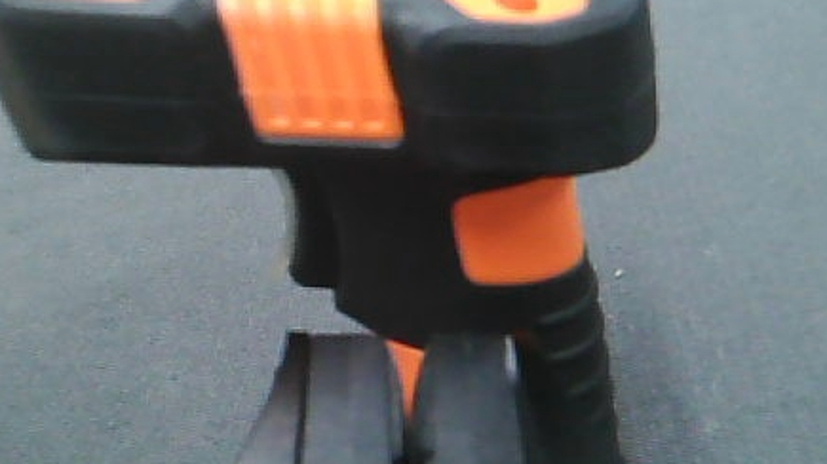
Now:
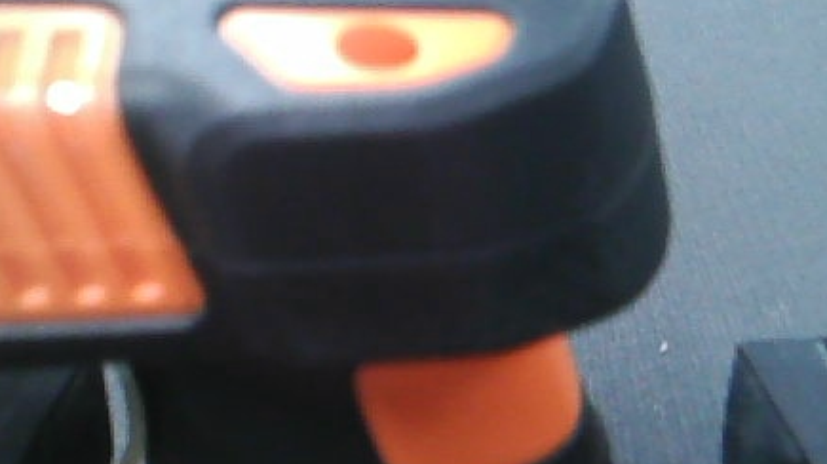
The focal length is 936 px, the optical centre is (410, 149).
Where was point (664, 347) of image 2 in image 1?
[618, 272]
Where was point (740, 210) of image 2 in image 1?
[688, 172]
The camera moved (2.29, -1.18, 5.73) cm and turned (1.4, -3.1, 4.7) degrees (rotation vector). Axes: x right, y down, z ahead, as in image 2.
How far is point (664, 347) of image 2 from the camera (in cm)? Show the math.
Match in image 1: (618, 272)
Lens distortion: small
Corrected for the turn = (618, 272) rotated by (-1.4, 3.1, -4.7) degrees = (683, 277)
Shift in y = 277 − 347 = -70 px
Pixels from centre = 277 − 149 = 128 px
Depth = (focal length × move down − pixels from centre × move ahead) / shift = (936 × (-1.18) − 128 × 5.73) / (-70) = (-1104.48 − 733.44) / (-70) = -1837.92 / (-70) = 26.3 cm
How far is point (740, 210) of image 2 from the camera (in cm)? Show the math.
Match in image 1: (688, 172)
Lens distortion: small
Corrected for the turn = (688, 172) rotated by (-1.4, 3.1, -4.7) degrees = (746, 170)
Shift in y = 170 − 210 = -40 px
Pixels from centre = 170 − 149 = 21 px
Depth = (focal length × move down − pixels from centre × move ahead) / shift = (936 × (-1.18) − 21 × 5.73) / (-40) = (-1104.48 − 120.33) / (-40) = -1224.81 / (-40) = 30.6 cm
